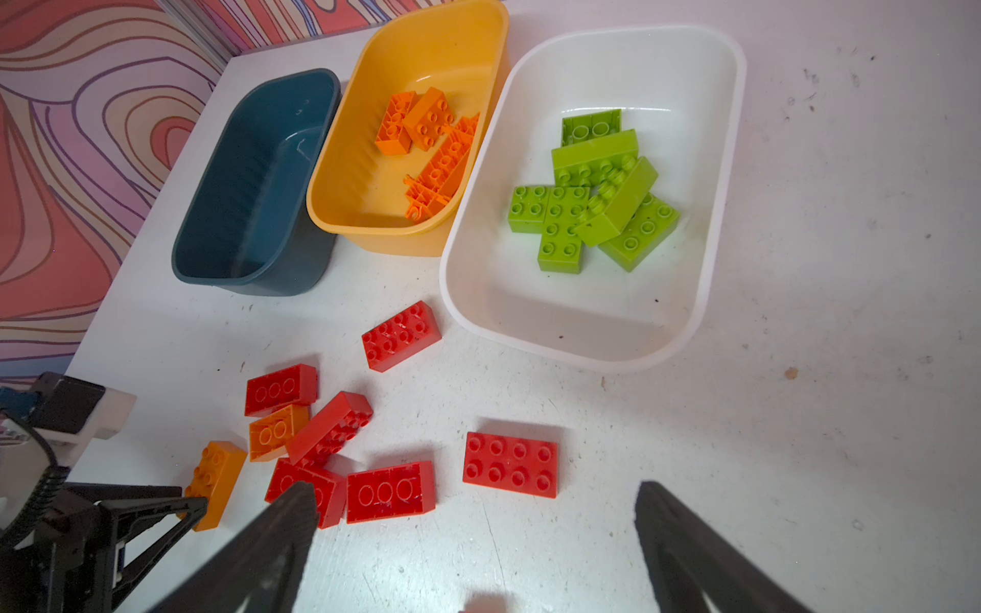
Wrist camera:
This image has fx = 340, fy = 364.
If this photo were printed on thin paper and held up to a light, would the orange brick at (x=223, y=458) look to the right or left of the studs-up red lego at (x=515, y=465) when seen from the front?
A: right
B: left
B
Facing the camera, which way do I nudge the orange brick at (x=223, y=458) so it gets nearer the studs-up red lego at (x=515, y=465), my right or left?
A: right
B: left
B
